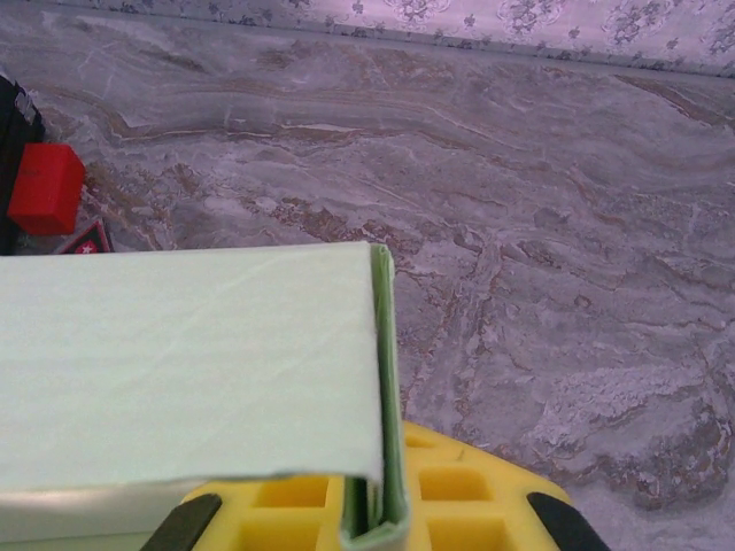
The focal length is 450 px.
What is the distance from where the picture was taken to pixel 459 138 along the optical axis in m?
0.41

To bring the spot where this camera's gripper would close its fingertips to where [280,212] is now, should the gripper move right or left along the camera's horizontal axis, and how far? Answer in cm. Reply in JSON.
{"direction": "left", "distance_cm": 7.2}

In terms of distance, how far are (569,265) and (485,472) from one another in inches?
13.45

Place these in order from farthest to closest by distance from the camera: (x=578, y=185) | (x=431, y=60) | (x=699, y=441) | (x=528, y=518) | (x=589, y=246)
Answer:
(x=431, y=60)
(x=578, y=185)
(x=589, y=246)
(x=699, y=441)
(x=528, y=518)

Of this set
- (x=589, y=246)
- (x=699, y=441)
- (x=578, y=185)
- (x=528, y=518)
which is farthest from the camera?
(x=578, y=185)

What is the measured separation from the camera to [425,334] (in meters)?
0.33

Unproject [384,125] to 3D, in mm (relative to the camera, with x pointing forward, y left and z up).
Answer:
(409, -14, 137)

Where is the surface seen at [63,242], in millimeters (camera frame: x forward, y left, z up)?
(324, 223, 24)

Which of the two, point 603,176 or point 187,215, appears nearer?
point 187,215

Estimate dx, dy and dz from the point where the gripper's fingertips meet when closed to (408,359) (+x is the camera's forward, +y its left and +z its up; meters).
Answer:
(0.233, -0.027, -0.025)

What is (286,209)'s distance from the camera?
1.186 ft

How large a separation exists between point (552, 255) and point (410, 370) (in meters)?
0.16

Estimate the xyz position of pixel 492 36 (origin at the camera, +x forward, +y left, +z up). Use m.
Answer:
(0.477, -0.132, 0.257)

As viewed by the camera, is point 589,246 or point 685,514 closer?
point 685,514

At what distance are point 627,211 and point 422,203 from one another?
192 mm

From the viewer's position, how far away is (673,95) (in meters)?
0.48

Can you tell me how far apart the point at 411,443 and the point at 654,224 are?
416 mm

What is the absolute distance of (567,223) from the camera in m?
0.39

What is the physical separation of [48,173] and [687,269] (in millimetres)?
515

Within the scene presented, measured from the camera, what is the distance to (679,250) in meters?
0.40

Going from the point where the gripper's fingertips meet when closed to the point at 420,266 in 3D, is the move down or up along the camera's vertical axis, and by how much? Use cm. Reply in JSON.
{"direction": "up", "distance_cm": 4.3}

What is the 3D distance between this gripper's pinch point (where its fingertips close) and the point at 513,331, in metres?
0.27

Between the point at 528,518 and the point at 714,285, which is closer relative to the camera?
the point at 528,518

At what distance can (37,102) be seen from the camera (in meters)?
0.37

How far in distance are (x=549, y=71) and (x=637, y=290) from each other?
24.7 centimetres

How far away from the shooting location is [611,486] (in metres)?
0.31

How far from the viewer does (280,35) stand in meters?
0.44
